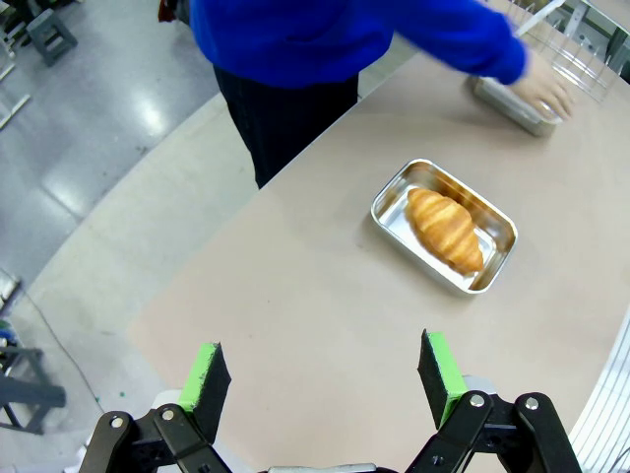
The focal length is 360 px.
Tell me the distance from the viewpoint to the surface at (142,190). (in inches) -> About 63.7 inches
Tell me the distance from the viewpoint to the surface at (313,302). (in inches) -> About 18.3 inches
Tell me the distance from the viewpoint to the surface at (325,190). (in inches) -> About 20.7 inches
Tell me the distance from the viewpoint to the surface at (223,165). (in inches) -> About 64.7 inches
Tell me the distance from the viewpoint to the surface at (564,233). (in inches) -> About 19.2 inches
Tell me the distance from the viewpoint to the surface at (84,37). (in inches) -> About 90.2 inches
